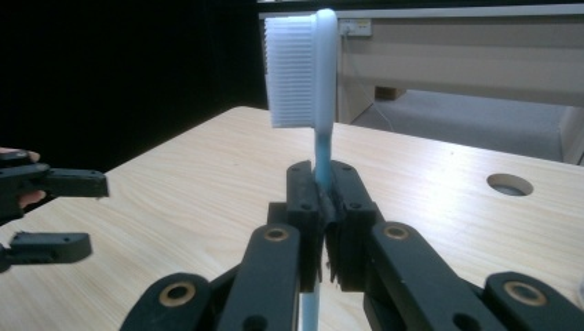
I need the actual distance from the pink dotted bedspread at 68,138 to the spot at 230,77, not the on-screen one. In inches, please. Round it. I can't answer that: there isn't a pink dotted bedspread in the photo.
Is the spot at 296,244 nearer to the point the photo was taken from than the spot at 149,86? Return a boolean. True
Find the toothbrush. Give the pixel, then the depth in inches. 313,76, 3 in
What's the depth to the spot at 298,144? In inches, please. Round it. About 20 in.
